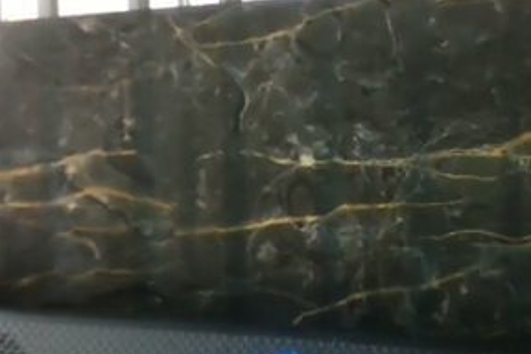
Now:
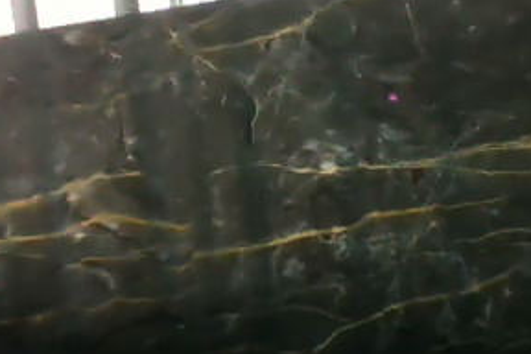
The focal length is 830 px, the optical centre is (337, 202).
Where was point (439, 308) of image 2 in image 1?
[400, 301]
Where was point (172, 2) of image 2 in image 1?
[180, 2]
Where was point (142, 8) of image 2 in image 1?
[153, 5]
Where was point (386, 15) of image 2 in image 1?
[369, 27]
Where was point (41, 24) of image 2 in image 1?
[61, 13]
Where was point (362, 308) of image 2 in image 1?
[327, 295]
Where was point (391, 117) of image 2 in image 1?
[367, 118]
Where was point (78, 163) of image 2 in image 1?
[79, 138]
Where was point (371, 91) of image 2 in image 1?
[351, 93]
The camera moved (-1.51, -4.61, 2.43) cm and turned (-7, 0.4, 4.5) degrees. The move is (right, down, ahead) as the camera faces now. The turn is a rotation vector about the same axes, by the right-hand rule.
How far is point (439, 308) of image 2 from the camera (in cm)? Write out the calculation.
In image 1: (400, 301)
Lens distortion: small
Corrected for the turn = (400, 301) rotated by (7, -0.4, -4.5) degrees = (397, 194)
Parallax in y = 194 − 308 = -114 px
Pixels from centre = 194 − 202 = -8 px
Depth = (focal length × move down − pixels from centre × move ahead) / parallax = (830 × (-4.61) − (-8) × 2.43) / (-114) = (-3826.3 − (-19.44)) / (-114) = -3806.86 / (-114) = 33.4 cm
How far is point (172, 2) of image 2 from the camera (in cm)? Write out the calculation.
In image 1: (180, 2)
Lens distortion: small
Corrected for the turn = (180, 2) rotated by (7, -0.4, -4.5) degrees = (148, -95)
Parallax in y = -95 − 2 = -97 px
Pixels from centre = -95 − 202 = -297 px
Depth = (focal length × move down − pixels from centre × move ahead) / parallax = (830 × (-4.61) − (-297) × 2.43) / (-97) = (-3826.3 − (-721.71)) / (-97) = -3104.59 / (-97) = 32.0 cm
